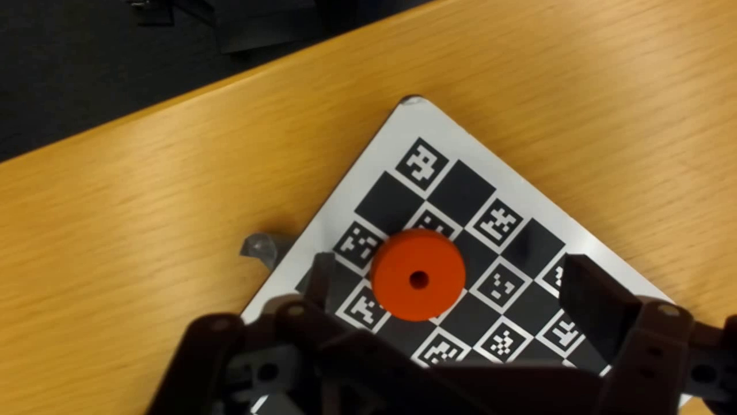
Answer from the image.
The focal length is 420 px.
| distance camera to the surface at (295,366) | 11.5 cm |
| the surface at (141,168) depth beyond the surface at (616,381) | 9.3 cm |
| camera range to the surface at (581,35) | 16.6 cm |
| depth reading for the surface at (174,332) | 19.4 cm |
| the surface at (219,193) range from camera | 17.9 cm |
